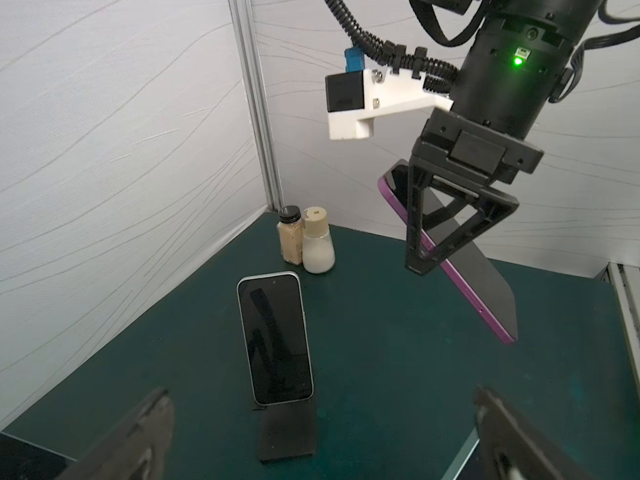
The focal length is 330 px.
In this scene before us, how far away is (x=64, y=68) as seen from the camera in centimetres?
43.7

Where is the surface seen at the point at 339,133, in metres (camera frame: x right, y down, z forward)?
(0.015, -0.075, 0.242)

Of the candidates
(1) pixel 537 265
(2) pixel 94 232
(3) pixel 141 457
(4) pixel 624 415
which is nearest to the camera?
(3) pixel 141 457

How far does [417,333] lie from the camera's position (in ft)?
1.665

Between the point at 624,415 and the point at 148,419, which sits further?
the point at 624,415

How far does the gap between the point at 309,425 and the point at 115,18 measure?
60.2cm

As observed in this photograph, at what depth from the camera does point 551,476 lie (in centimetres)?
6.8

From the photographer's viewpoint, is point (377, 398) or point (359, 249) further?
point (359, 249)

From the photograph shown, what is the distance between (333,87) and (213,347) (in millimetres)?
439

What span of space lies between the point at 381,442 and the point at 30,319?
50.4 centimetres

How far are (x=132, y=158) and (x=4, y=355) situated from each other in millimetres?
311

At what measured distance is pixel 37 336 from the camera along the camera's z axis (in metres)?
0.487

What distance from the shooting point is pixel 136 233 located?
1.915ft

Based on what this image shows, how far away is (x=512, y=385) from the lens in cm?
42.9

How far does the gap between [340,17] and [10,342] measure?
22.55 inches

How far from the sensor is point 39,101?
0.422 metres

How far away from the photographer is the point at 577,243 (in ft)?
1.930

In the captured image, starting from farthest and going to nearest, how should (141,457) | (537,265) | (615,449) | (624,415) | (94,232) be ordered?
1. (537,265)
2. (94,232)
3. (624,415)
4. (615,449)
5. (141,457)

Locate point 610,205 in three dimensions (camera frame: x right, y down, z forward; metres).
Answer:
(0.481, -0.055, 0.534)

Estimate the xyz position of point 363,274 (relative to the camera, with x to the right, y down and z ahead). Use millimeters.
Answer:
(84, 60, 628)

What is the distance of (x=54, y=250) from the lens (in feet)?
1.572

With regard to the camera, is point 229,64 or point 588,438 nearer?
point 588,438

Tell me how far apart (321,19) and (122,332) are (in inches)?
25.43
